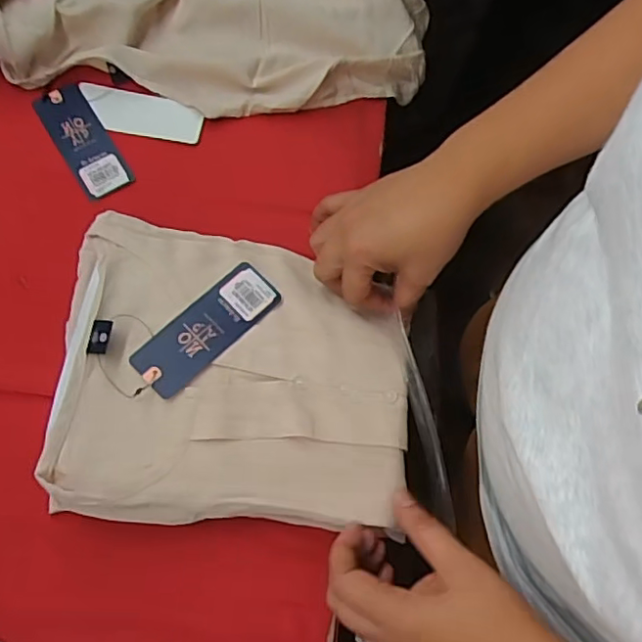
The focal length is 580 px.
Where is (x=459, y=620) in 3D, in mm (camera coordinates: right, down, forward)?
(83, 180, 350)

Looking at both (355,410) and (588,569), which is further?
(355,410)

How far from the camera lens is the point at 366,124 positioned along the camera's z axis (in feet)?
1.91

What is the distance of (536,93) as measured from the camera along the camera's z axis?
0.38 metres

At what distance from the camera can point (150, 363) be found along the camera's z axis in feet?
1.44

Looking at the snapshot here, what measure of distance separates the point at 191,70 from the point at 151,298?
0.802 ft

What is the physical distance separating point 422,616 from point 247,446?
0.535 feet

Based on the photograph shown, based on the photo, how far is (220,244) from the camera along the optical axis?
1.600 ft

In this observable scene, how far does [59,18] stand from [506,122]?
1.360ft

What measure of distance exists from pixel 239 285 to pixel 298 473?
0.15 metres

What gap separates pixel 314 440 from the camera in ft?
1.43

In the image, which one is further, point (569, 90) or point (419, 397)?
point (419, 397)

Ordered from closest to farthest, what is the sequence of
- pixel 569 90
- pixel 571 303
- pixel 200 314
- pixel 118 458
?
pixel 571 303, pixel 569 90, pixel 118 458, pixel 200 314

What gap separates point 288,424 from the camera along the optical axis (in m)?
0.43

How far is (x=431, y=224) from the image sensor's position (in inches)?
16.31

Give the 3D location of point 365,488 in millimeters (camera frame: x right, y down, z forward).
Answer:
(33, 124, 430)

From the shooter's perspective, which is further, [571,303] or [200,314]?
[200,314]

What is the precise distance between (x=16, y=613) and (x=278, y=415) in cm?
23.2

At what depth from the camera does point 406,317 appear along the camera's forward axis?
0.48 m

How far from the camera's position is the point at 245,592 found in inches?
17.46

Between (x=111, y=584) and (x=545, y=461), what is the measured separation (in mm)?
333

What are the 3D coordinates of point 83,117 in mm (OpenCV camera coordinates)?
(-219, -187, 538)

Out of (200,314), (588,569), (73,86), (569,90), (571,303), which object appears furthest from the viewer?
(73,86)
